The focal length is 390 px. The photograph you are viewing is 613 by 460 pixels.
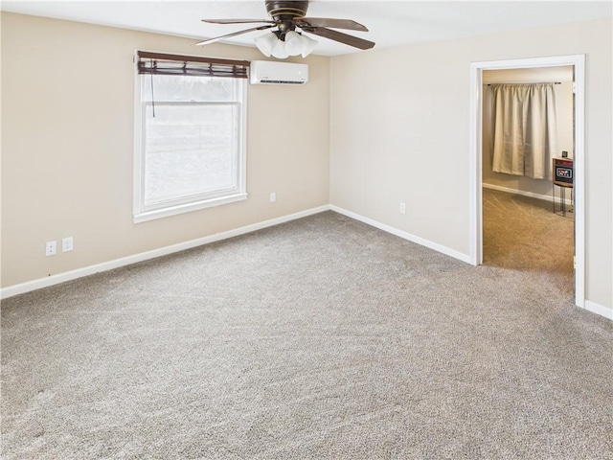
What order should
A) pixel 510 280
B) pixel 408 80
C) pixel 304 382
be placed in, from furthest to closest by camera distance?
1. pixel 408 80
2. pixel 510 280
3. pixel 304 382

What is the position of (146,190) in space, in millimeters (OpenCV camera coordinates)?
(-1641, -406, 3969)

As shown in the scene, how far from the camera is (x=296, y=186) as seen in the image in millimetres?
5363

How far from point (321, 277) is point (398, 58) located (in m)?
2.68

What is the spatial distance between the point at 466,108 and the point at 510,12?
1.11m

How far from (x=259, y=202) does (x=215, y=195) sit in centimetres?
62

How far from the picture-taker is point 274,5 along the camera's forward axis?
93.5 inches

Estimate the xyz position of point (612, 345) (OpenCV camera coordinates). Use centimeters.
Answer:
(201, 76, 255)

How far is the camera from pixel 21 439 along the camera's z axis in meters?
1.81

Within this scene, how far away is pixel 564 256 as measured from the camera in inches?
162

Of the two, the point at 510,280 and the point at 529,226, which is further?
the point at 529,226

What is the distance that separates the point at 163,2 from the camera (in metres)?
2.64

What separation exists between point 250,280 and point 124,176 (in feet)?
5.22

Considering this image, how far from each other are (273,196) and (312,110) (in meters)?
1.32

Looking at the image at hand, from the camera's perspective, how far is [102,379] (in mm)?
2234

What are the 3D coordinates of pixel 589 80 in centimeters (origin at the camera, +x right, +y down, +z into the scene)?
(210, -111, 288)

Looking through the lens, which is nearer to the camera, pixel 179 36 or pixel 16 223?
pixel 16 223

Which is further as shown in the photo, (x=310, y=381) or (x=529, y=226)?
(x=529, y=226)

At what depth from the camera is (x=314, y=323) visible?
2.86 m

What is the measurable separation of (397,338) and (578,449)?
111 cm

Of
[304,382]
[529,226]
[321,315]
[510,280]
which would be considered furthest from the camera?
[529,226]

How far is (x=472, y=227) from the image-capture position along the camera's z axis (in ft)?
12.8

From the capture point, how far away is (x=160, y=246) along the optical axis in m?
4.15
